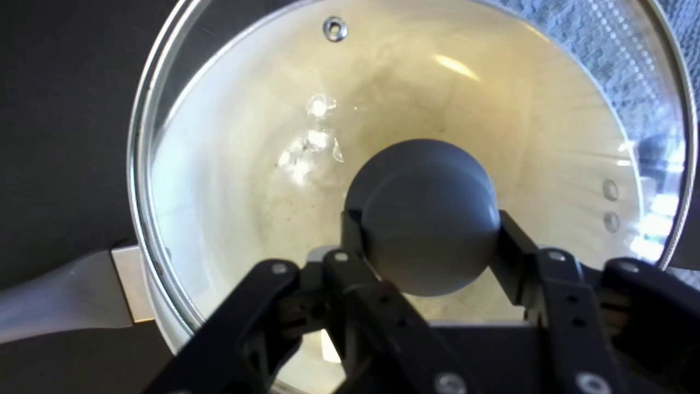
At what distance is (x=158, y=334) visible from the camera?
292mm

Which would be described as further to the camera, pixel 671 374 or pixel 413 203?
pixel 413 203

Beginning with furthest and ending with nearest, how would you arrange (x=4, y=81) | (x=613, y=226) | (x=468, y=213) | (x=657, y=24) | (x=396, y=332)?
(x=4, y=81) → (x=613, y=226) → (x=657, y=24) → (x=468, y=213) → (x=396, y=332)

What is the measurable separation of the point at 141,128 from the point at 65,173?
134 millimetres

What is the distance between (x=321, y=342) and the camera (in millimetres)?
217

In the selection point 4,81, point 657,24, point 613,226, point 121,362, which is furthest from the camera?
point 121,362

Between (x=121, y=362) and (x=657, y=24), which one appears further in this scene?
(x=121, y=362)

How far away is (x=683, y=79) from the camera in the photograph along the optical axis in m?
0.182

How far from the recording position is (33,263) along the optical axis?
0.912 feet

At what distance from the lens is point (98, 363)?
29.3 centimetres

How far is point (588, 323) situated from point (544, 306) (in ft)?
0.034

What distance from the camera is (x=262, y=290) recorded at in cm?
10.6

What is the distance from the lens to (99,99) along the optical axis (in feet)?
0.870

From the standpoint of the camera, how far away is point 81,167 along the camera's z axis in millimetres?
271

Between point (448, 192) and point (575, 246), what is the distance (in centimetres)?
10.4

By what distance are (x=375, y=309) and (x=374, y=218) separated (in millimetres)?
60

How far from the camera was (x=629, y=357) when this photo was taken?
0.115 meters

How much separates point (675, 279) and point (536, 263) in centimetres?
3.6

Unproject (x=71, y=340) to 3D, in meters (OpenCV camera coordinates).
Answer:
(-0.203, 0.103, 0.290)

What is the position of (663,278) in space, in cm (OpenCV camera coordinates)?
(8.7, 2.3, 11.3)

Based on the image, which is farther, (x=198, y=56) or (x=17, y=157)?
(x=17, y=157)

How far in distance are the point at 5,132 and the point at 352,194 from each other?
25.3cm

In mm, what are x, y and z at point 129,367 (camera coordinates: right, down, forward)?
(-164, 124, 295)
